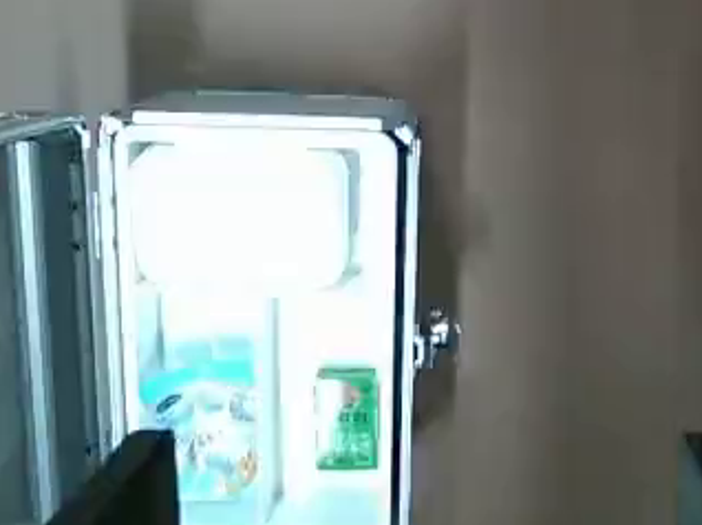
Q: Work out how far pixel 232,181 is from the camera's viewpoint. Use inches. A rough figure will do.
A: 18 in.
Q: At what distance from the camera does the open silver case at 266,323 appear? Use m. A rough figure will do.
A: 0.50 m.
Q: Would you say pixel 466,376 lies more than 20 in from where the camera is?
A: Yes.
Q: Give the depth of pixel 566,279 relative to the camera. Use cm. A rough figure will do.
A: 58 cm.
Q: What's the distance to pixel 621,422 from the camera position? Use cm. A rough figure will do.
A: 61 cm.
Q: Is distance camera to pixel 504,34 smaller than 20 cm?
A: No.
